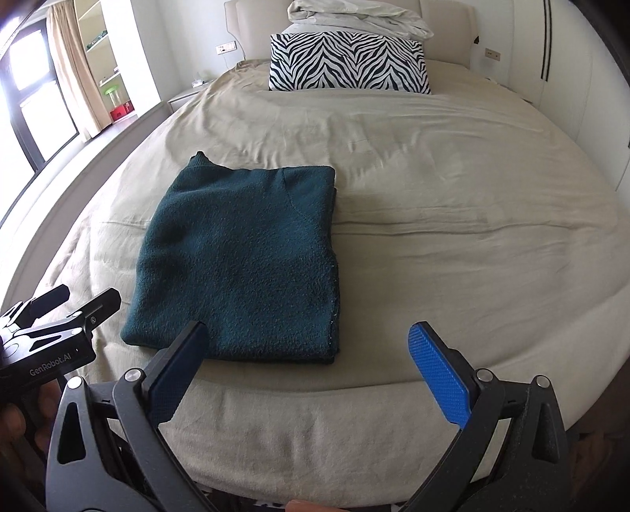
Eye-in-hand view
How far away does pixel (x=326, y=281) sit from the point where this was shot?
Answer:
About 8 inches.
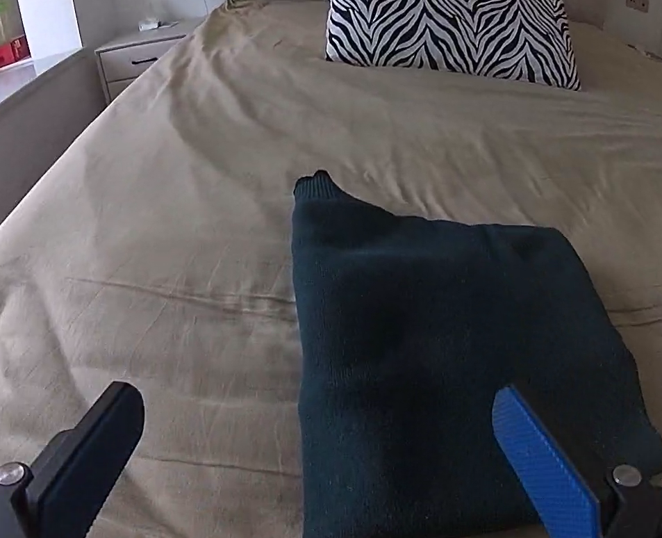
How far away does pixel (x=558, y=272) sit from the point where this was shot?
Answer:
About 12 inches.
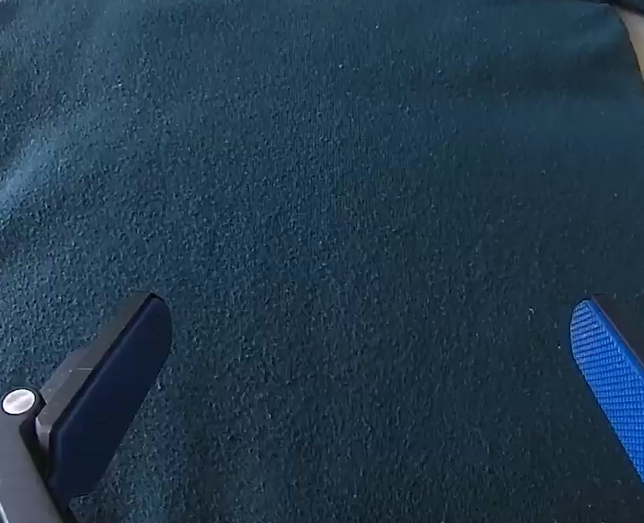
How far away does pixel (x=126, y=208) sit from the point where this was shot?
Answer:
About 9 inches.
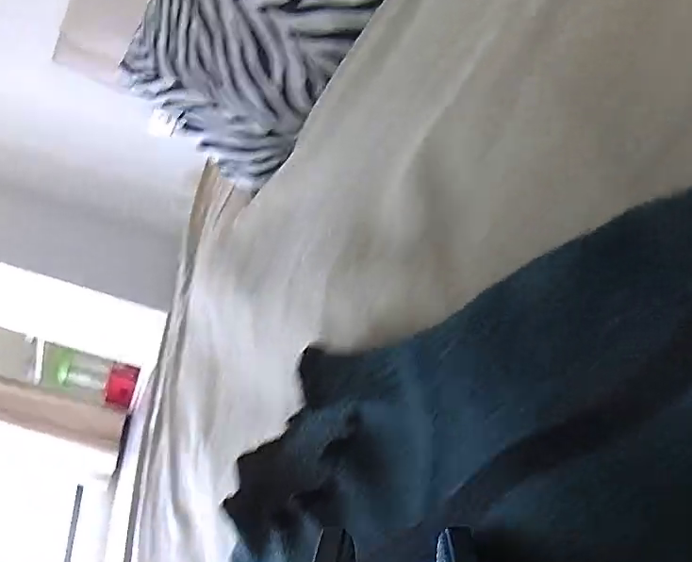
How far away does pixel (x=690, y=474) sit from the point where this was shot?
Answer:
About 3 inches.
